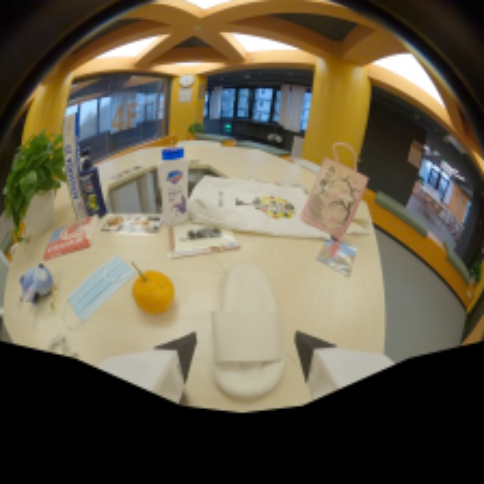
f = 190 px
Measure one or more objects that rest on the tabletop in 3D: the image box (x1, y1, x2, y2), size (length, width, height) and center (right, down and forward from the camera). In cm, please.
- white slide slipper: [212, 264, 285, 398]; [23.8, 10.1, 4.9]; [0.7, 12.1, 27.2] cm
- orange fruit: [132, 270, 175, 313]; [5.9, 5.8, 6.4]; [-13.9, 9.0, 27.4] cm

